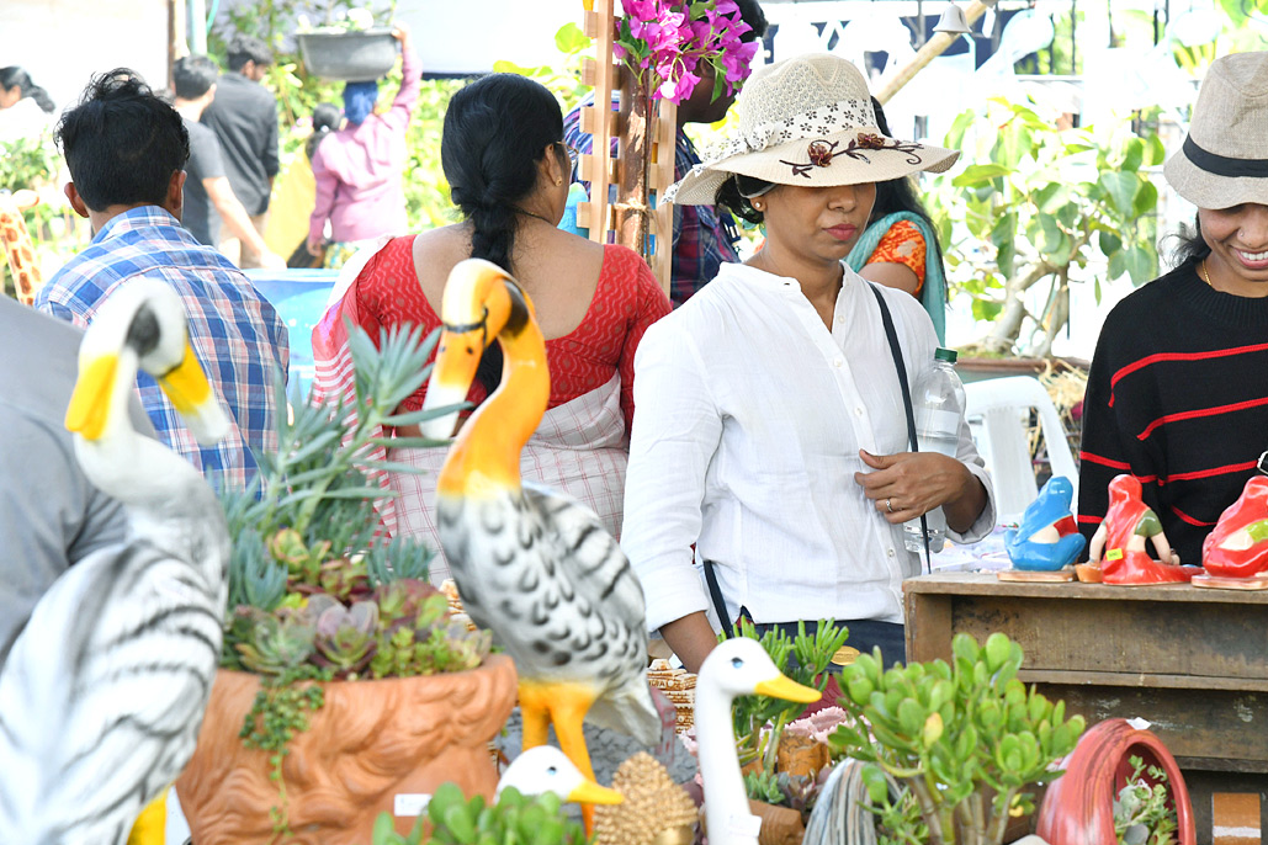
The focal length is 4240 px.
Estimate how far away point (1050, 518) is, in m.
4.883
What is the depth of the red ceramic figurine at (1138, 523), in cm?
485.8
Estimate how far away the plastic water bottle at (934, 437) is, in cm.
532.3
